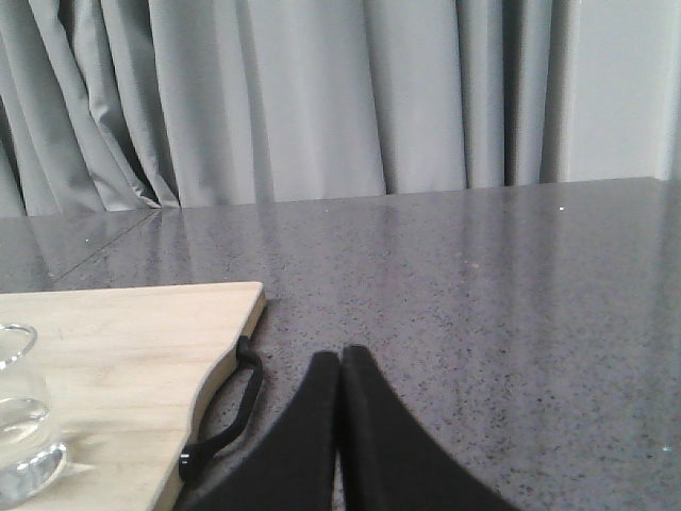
<question>Where along the depth axis is the spot at <116, 446>, counting from the camera?
A. 24.0cm B. 11.3cm</question>
<answer>A</answer>
<question>How far from the spot at <537, 488> is the spot at <593, 20>?
A. 60.8cm B. 125.2cm C. 257.9cm</question>
<answer>A</answer>
<question>Roughly how far is the spot at <500, 91> from the spot at <222, 302> in the actual scene?
A. 21.8cm B. 71.2cm C. 32.4cm D. 48.0cm</question>
<answer>D</answer>
<question>Distance of the spot at <116, 446> relative to the spot at <253, 193>?
A. 54.3cm B. 93.8cm C. 161.9cm</question>
<answer>A</answer>
